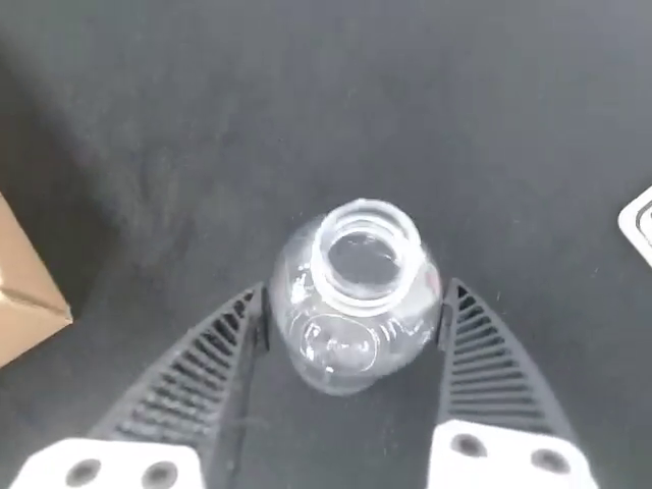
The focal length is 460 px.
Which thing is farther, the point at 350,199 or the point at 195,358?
the point at 350,199

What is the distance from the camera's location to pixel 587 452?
7.23 inches

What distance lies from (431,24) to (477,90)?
0.040m

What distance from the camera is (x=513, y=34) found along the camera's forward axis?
0.229 m

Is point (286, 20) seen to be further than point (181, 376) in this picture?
Yes

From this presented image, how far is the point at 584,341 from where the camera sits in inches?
7.69

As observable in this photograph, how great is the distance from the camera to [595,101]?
0.223 m

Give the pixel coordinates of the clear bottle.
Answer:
(356,306)

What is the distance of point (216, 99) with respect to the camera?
209 mm

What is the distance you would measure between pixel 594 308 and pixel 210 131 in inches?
7.22

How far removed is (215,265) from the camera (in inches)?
7.55

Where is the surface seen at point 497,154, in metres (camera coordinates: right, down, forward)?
(0.081, -0.040, 0.213)

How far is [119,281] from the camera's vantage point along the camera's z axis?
18.7cm

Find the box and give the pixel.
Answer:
[20,294]

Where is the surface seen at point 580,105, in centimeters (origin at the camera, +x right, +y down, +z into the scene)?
(12.4, -6.5, 22.2)

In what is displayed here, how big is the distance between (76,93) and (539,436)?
21.6 centimetres

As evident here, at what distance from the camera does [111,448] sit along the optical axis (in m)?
0.078

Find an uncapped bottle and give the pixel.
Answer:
[356, 271]

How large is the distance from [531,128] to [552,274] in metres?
0.069
